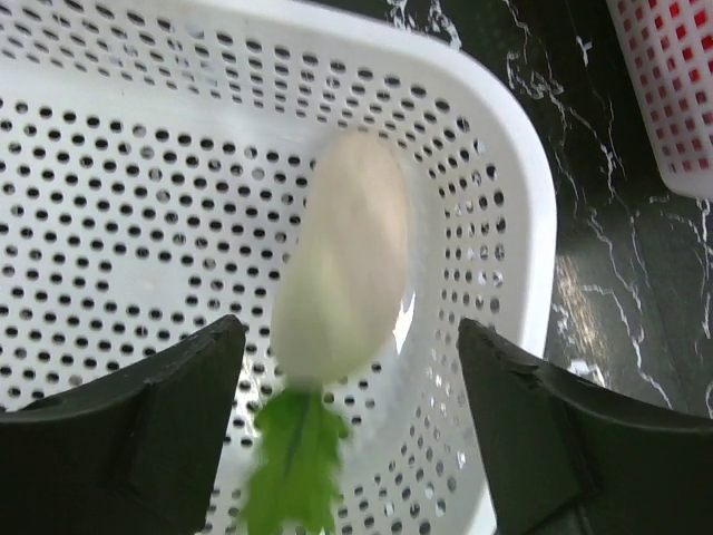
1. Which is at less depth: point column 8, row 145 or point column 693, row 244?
point column 8, row 145
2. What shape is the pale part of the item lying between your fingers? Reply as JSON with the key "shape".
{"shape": "elongated and rounded, wider near the leafy end"}
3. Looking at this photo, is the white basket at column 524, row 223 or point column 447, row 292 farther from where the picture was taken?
point column 447, row 292
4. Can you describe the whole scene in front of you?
I'm looking down into a white basket full of small holes, which holds a pale, radish-like item with a green leafy end. The basket sits on a dark surface with white marble-like veins, and part of another perforated container shows at the top right. My two dark gripper fingers reach in from the bottom of the view.
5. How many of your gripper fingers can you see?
I can see two gripper fingers.
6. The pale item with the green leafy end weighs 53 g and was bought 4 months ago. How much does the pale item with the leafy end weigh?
53 g
